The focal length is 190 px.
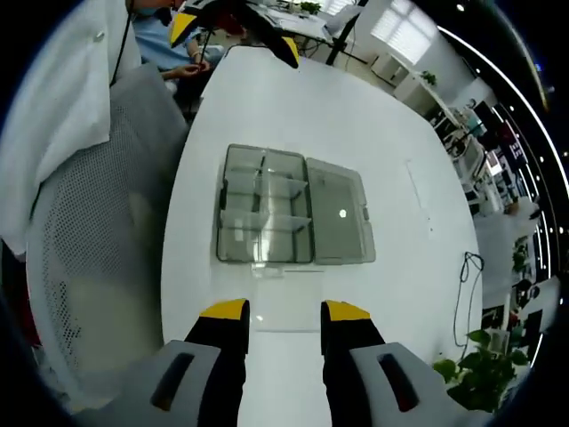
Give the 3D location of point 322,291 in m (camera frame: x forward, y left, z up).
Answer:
(0.259, -0.055, -0.108)

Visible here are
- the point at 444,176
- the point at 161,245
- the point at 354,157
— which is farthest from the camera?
the point at 444,176

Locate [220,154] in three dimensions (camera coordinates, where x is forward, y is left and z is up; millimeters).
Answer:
(287, 107, 106)

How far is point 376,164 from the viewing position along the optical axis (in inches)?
15.94

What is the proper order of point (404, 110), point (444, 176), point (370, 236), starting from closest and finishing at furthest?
point (370, 236), point (444, 176), point (404, 110)

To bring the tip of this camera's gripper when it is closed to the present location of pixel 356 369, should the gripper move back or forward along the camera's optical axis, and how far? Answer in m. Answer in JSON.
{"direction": "back", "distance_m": 0.080}

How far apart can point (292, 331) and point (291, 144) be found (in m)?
0.316

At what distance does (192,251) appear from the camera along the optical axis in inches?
8.84

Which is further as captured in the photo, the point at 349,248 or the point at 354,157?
the point at 354,157

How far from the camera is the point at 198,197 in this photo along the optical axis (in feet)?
0.826

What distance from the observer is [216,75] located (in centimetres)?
36.9

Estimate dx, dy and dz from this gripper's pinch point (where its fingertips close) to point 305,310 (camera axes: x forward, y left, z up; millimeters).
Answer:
(116, -25, -69)

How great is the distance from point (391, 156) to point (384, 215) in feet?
0.707

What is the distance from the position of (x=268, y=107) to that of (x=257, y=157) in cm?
18.1

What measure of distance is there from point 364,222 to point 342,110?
35.1cm

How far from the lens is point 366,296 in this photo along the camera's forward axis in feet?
0.908

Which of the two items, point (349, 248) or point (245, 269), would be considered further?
point (349, 248)

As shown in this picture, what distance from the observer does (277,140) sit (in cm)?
33.4

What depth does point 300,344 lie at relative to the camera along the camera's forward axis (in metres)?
0.221

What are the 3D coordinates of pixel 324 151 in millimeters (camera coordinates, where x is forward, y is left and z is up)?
(360, -81, 135)

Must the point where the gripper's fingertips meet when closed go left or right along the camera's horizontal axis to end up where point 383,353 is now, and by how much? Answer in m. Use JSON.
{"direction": "right", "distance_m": 0.033}

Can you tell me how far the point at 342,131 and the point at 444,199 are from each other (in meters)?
0.474

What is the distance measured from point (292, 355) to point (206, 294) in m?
0.145

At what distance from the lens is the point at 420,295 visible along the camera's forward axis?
0.315 meters

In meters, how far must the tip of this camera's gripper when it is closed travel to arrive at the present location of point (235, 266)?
0.130

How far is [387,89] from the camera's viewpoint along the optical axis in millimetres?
2889

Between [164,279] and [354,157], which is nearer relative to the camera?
[164,279]
